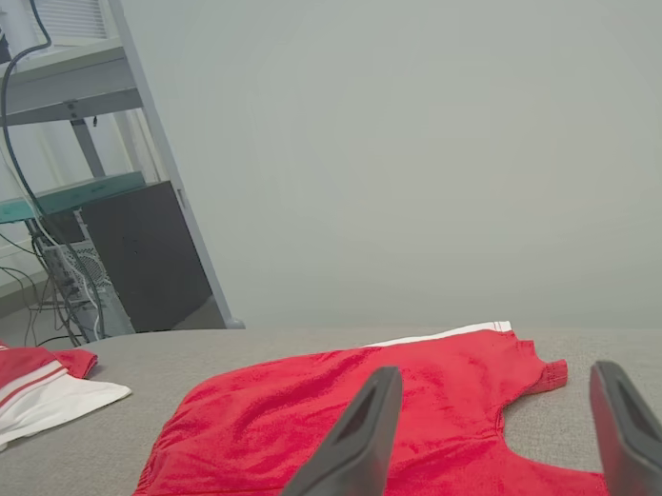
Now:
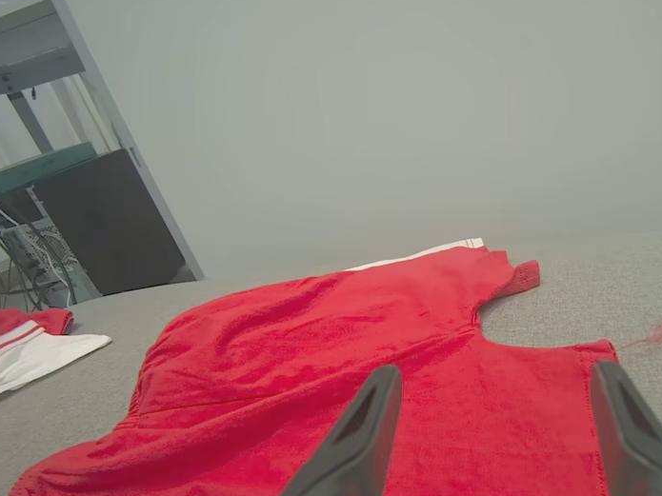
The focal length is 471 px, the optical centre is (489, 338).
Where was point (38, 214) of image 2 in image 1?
[80, 236]
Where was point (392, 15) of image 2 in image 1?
[442, 93]
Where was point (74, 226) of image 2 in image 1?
[113, 250]
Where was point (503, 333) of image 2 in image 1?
[526, 441]
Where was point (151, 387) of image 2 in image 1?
[163, 469]
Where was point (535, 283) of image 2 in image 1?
[562, 383]
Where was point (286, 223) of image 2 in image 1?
[316, 274]
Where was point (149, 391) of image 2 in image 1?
[160, 472]
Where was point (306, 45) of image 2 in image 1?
[356, 113]
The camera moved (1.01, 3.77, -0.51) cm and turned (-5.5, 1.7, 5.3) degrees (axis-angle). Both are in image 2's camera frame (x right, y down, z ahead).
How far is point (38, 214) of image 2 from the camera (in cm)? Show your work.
In image 1: (80, 236)
Lens distortion: too large to triangulate
Depth ≈ 119.3 cm
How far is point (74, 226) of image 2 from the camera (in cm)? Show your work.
In image 1: (113, 250)
Lens distortion: too large to triangulate
Depth ≈ 131.6 cm
